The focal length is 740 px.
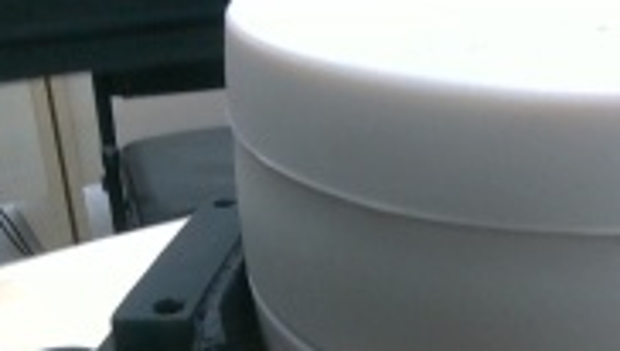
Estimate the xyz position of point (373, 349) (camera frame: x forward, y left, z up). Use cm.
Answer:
(6.6, -0.6, -1.5)

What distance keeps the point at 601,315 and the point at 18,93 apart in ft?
5.140

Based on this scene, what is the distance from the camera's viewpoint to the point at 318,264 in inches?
2.62

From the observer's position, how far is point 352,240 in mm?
63

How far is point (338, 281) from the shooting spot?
0.065 metres

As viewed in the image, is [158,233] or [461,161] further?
[158,233]

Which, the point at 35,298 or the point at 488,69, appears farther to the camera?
the point at 35,298

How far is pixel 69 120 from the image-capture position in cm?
156.7

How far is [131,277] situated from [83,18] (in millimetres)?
270

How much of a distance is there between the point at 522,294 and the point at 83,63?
9.96 inches

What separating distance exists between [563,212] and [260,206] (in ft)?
0.095

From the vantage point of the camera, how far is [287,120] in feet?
0.206

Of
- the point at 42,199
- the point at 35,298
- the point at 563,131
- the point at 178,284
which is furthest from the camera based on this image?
the point at 42,199

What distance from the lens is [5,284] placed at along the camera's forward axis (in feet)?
1.715

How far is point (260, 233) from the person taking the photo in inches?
2.87

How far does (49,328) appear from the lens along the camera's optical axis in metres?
0.461

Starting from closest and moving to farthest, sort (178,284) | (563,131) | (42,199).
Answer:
(563,131)
(178,284)
(42,199)

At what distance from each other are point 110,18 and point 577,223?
0.253 metres

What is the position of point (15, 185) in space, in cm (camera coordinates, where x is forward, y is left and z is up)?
(156.1, 57.3, -2.1)

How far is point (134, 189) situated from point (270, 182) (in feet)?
4.140

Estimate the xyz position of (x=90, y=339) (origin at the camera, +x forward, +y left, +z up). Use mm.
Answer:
(444, 123, -94)

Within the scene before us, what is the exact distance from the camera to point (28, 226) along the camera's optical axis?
5.261ft

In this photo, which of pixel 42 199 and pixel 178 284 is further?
pixel 42 199
